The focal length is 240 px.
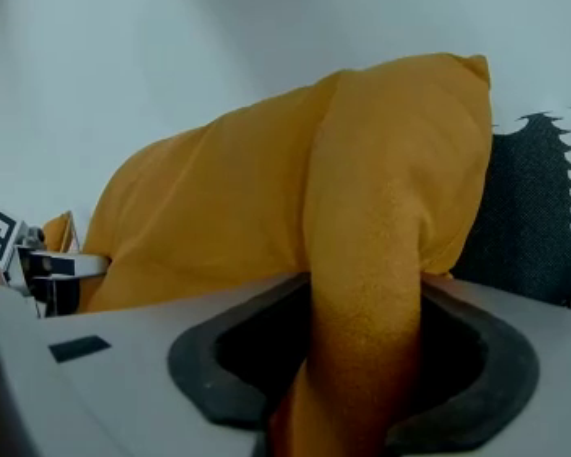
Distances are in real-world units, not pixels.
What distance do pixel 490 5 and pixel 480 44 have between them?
42 mm

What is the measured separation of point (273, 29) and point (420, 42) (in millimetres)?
178

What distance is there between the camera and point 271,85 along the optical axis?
0.29m

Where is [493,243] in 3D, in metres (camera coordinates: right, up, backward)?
(0.181, -0.027, -0.177)

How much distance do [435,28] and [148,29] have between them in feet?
1.49

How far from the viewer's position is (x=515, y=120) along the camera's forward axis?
0.17 m

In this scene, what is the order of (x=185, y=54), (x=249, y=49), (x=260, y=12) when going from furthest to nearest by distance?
(x=185, y=54), (x=249, y=49), (x=260, y=12)

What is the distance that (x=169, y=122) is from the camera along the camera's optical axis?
1.420ft

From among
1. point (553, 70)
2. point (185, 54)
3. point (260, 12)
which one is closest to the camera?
point (553, 70)

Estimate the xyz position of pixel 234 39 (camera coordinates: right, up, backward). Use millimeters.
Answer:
(-83, 239, -269)

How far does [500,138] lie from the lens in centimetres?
16.7

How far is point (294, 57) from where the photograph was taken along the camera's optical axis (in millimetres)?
248

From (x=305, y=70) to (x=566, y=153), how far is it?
303 millimetres

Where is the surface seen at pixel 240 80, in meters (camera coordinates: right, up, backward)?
(-0.071, 0.197, -0.305)

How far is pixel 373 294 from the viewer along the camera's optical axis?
0.08 metres

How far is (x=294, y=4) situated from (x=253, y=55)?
0.09 meters

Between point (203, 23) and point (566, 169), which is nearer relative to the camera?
point (566, 169)

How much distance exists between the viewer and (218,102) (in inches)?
13.76

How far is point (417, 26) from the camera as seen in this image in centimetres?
16.2

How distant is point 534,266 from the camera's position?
0.17 metres

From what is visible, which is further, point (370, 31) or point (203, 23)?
point (203, 23)

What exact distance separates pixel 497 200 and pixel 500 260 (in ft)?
0.19

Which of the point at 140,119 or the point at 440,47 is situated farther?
the point at 140,119
